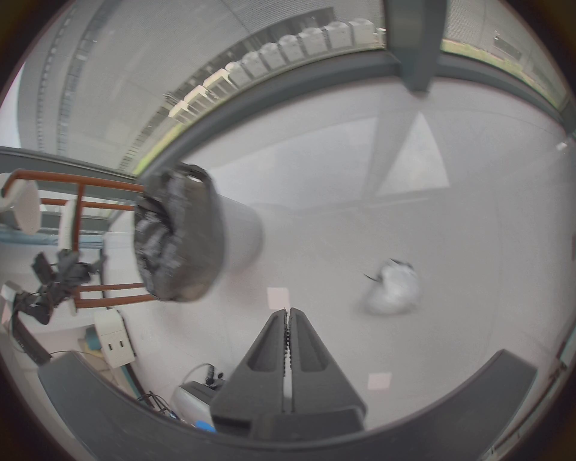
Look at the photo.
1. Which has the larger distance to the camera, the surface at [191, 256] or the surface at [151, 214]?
surface at [151, 214]
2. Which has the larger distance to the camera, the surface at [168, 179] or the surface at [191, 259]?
surface at [168, 179]
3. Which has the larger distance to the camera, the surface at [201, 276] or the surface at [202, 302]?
surface at [202, 302]
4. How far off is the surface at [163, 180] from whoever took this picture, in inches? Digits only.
8.8
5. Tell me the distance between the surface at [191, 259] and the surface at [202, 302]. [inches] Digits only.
16.6
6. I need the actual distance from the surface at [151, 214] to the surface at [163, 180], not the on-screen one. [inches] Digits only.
3.6
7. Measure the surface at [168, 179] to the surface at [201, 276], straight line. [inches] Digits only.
6.8
